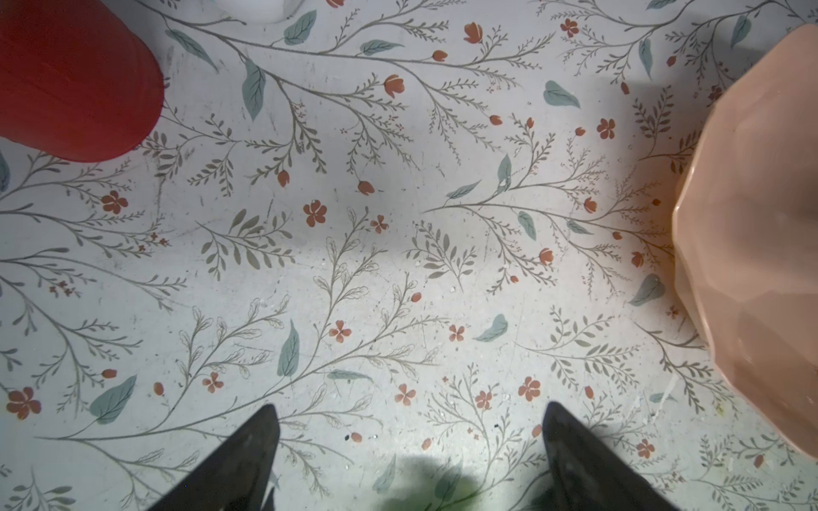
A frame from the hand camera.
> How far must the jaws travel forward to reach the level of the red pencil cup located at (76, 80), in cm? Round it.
Around 11 centimeters
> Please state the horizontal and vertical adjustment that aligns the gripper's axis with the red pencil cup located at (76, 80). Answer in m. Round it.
Left by 0.17 meters / up by 0.10 meters
